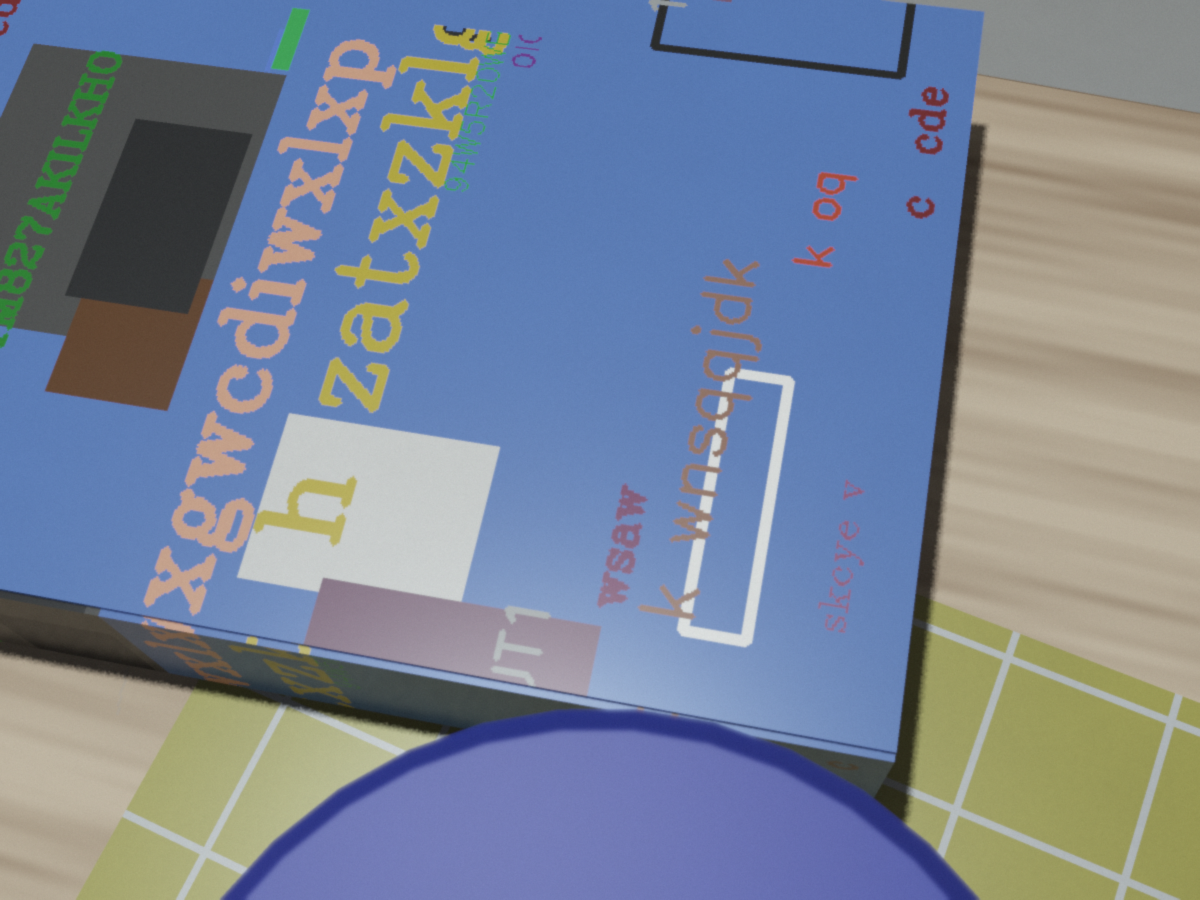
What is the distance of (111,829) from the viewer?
21.1 cm

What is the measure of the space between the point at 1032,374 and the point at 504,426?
89mm

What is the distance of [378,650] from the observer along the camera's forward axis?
7.39 inches

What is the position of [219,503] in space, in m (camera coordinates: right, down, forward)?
(-0.052, 0.007, 0.198)

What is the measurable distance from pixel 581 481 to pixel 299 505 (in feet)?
0.127

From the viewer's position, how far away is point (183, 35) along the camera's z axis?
23.3 cm

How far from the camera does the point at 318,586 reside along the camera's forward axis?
0.192m

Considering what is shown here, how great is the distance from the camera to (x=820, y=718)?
18.1cm

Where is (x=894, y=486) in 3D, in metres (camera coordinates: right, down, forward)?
(0.039, 0.005, 0.193)

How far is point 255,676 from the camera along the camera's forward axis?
0.209 m

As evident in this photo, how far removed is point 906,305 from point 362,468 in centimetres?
8.0

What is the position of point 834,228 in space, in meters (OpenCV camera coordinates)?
(0.034, -0.032, 0.210)

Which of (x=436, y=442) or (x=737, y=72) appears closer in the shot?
(x=436, y=442)

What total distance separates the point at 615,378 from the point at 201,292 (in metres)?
0.063

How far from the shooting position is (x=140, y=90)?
0.228m

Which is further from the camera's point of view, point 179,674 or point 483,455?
point 179,674

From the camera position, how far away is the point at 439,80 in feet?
0.740

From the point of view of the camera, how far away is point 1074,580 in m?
0.217

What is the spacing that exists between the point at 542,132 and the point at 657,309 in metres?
0.036

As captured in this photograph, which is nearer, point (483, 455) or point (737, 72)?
point (483, 455)

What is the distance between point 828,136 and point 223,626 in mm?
113
